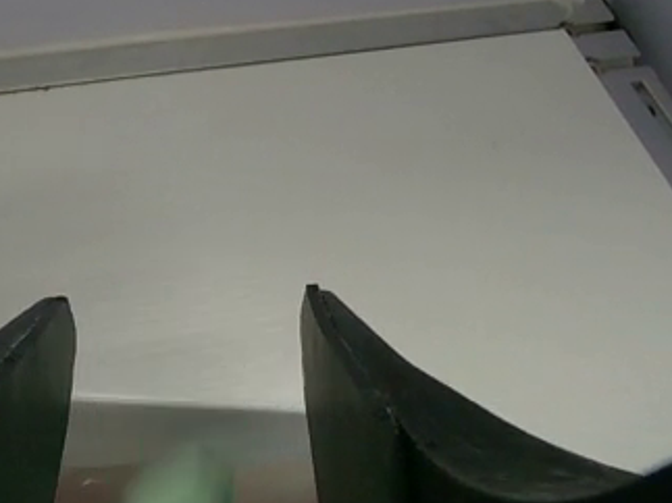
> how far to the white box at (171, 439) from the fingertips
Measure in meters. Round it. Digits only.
0.05
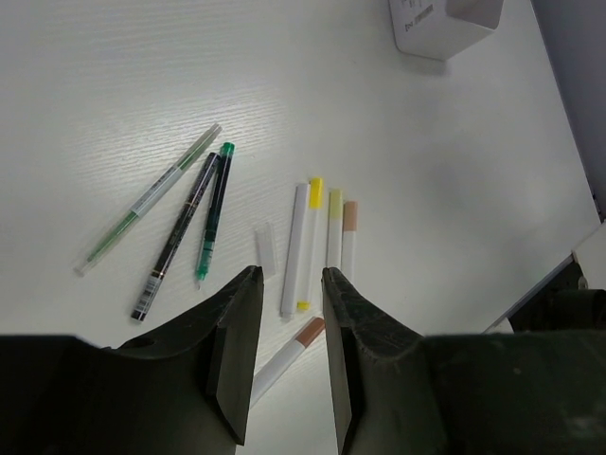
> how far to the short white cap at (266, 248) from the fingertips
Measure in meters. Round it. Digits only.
0.17
